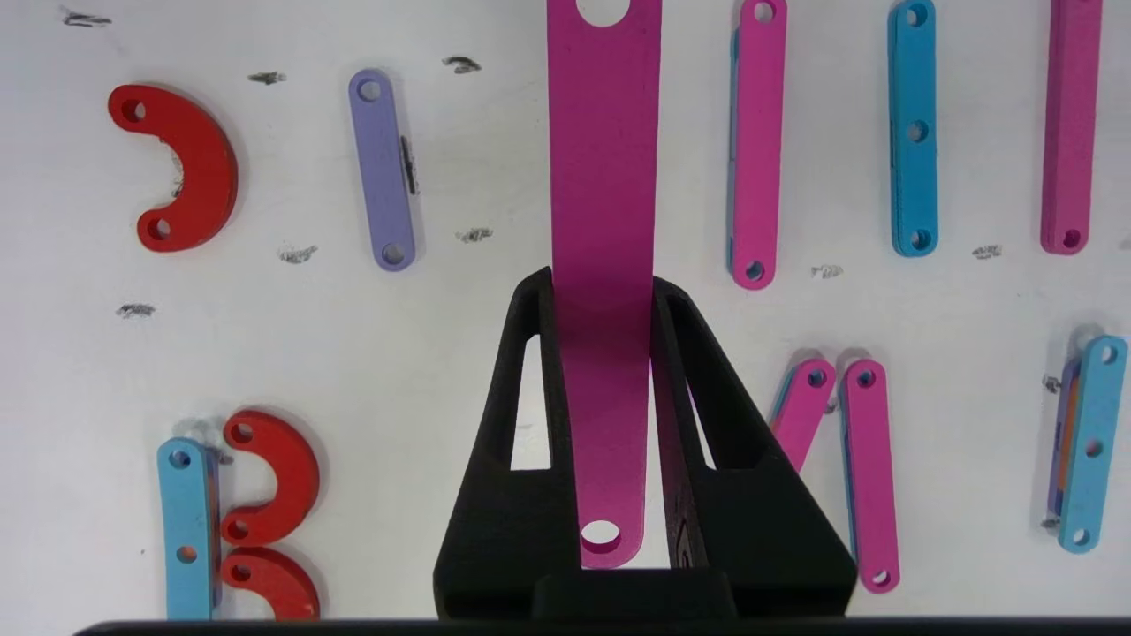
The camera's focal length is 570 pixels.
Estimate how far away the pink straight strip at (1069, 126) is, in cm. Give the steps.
Physical size ~ 2.1 cm
Edges: (1046, 125), (1094, 128)
Size in pixels = sqrt((1094 - 1046)**2 + (128 - 125)**2) = 48 px
Depth = focal length * physical size / size in pixels = 570 * 2.1 / 48 = 24.9 cm
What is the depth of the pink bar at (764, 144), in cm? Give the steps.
Physical size ~ 2.1 cm
Edges: (736, 143), (781, 145)
Size in pixels = sqrt((781 - 736)**2 + (145 - 143)**2) = 45 px
Depth = focal length * physical size / size in pixels = 570 * 2.1 / 45 = 26.6 cm
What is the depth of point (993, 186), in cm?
27.8
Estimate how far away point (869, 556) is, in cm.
29.5
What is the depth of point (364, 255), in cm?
26.5
